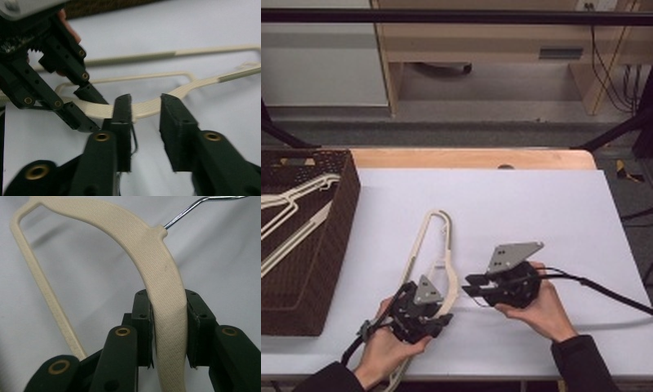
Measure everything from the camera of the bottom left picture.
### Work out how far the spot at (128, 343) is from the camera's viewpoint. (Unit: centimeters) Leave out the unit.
6.2

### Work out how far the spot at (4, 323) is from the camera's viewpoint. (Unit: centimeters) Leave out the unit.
11.9

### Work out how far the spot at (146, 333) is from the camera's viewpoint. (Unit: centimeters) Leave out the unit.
7.3

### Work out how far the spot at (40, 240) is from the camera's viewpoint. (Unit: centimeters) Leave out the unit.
14.4

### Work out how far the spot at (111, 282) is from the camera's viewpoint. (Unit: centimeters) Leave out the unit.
12.8

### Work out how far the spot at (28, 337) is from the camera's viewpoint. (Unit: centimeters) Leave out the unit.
11.5

